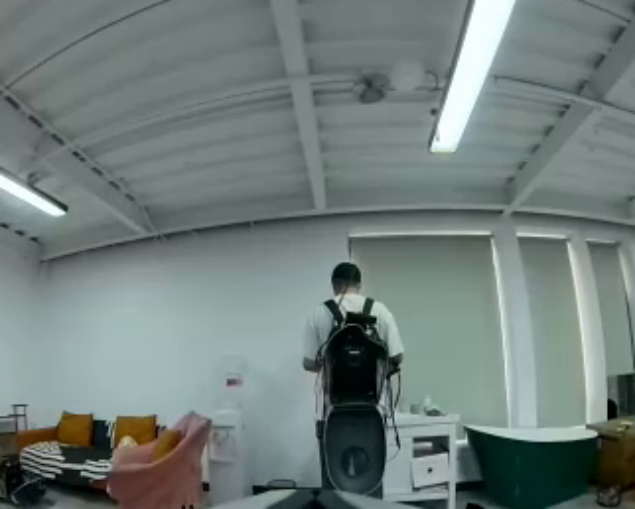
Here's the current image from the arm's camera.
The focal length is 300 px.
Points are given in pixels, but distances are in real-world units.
[INFO] the spot at pixel (332, 253) → the spot at pixel (517, 425) length: 2.50 m
[INFO] depth of the spot at pixel (332, 253): 3.03 m
[INFO] estimated depth of the spot at pixel (227, 387): 2.25 m
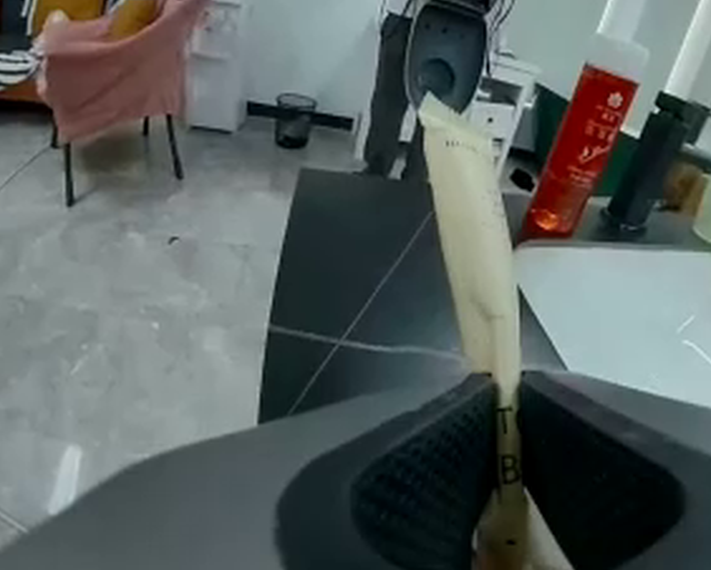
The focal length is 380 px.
[INFO] the spot at pixel (291, 266) → the spot at pixel (160, 223) length: 1.45 m
[INFO] depth of the spot at pixel (160, 223): 1.53 m
[INFO] estimated depth of the spot at pixel (702, 16): 1.86 m
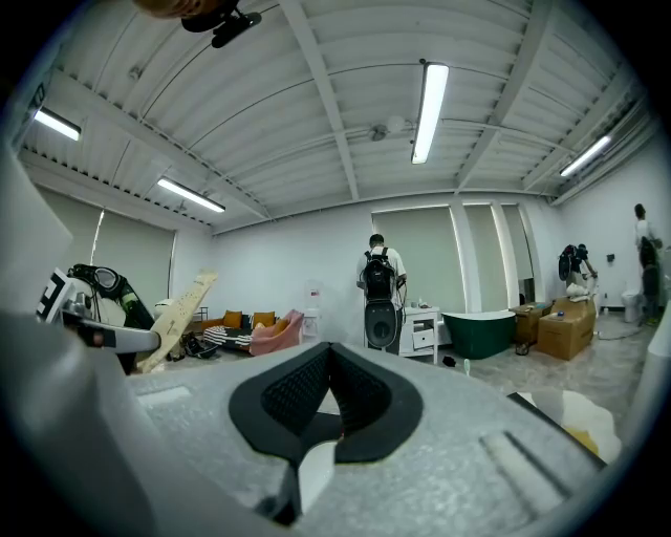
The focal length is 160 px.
[INFO] the spot at pixel (255, 176) → the spot at pixel (453, 261) length: 3.66 m
[INFO] depth of the spot at pixel (429, 270): 2.54 m
[INFO] estimated depth of the spot at pixel (363, 176): 2.38 m
